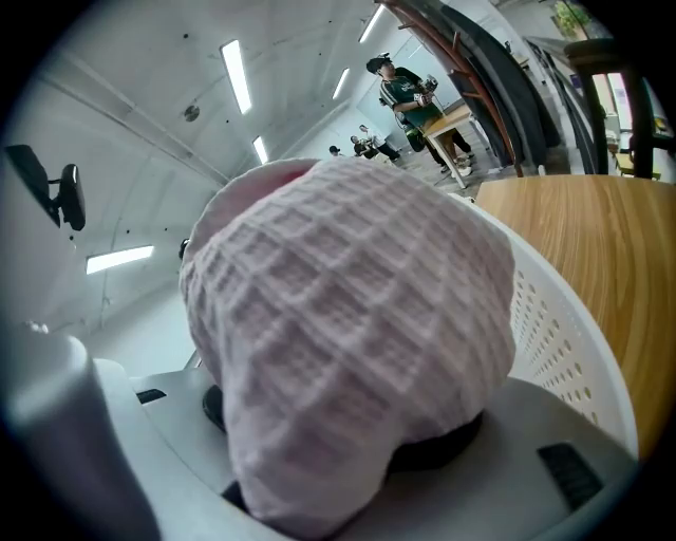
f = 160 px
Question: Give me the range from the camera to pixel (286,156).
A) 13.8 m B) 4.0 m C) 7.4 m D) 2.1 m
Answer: B

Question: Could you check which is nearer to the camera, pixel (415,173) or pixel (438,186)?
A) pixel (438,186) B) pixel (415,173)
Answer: A

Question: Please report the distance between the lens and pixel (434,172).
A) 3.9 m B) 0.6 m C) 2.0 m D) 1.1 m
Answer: C

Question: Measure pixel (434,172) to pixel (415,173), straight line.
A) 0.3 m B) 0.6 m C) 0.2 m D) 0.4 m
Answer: B

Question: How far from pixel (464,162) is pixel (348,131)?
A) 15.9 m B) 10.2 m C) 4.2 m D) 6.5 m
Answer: C

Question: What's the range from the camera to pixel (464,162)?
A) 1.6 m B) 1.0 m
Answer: A

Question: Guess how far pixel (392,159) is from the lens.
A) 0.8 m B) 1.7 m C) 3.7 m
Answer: C

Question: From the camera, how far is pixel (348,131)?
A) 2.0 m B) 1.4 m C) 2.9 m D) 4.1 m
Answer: D

